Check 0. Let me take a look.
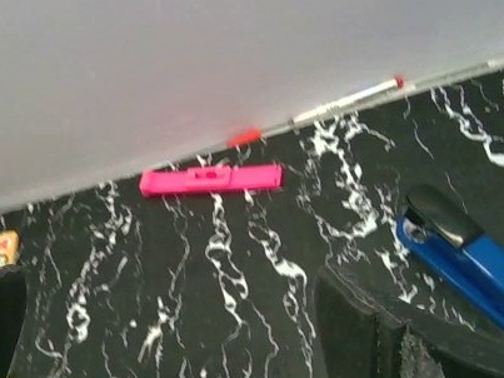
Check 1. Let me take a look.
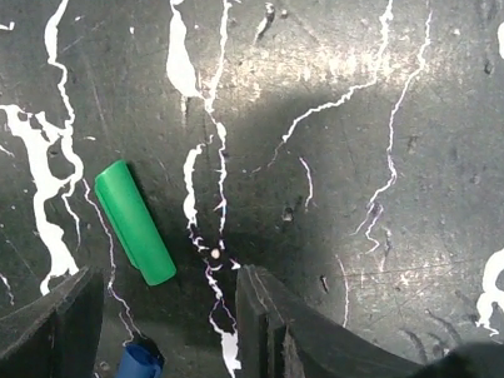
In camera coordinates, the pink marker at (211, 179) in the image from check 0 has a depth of 0.54 m.
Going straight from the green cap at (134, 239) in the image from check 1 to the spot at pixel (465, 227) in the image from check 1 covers 0.10 m.
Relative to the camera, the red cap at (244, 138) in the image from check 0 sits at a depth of 0.58 m.
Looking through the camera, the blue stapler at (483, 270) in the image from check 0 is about 0.37 m away.
